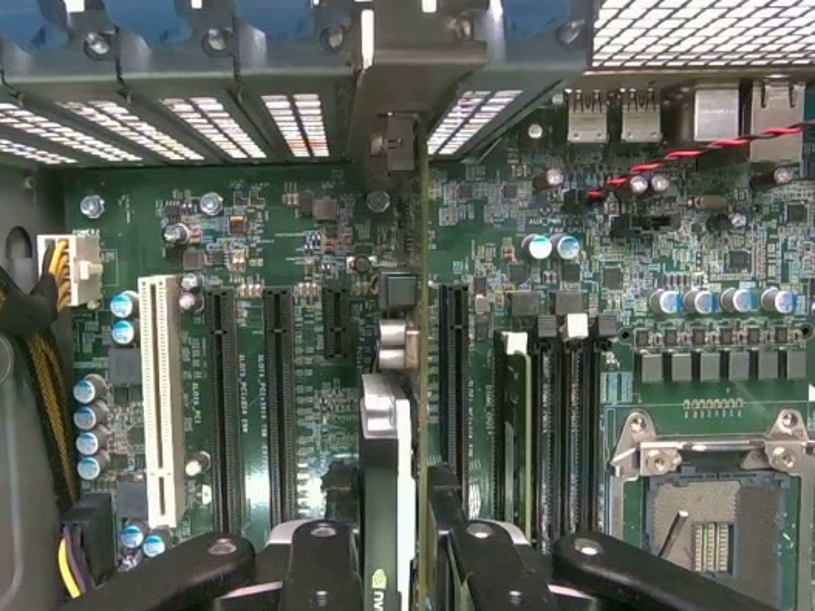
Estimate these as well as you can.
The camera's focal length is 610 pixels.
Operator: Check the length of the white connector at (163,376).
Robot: 9 cm
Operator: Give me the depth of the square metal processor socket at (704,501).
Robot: 22 cm
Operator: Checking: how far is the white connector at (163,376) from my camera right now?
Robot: 21 cm
